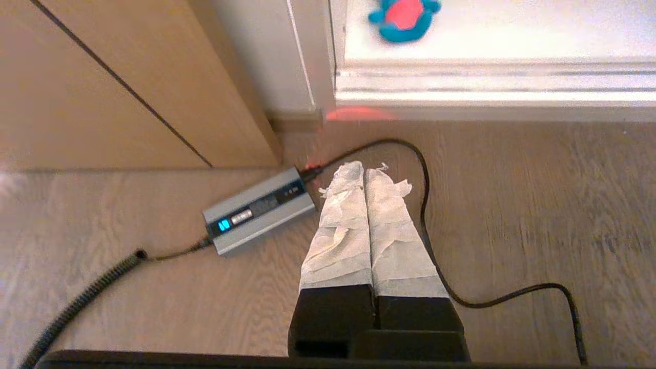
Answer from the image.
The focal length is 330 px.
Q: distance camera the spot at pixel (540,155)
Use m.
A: 0.701 m.
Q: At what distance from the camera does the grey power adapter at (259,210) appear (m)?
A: 0.661 m.
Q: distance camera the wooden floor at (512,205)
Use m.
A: 0.672 m.
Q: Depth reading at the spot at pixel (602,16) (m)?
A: 0.705 m.
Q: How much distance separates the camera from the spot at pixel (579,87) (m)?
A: 0.669 m.
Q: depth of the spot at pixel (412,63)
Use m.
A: 0.707 m.
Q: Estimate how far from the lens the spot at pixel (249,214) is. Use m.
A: 0.660 m.
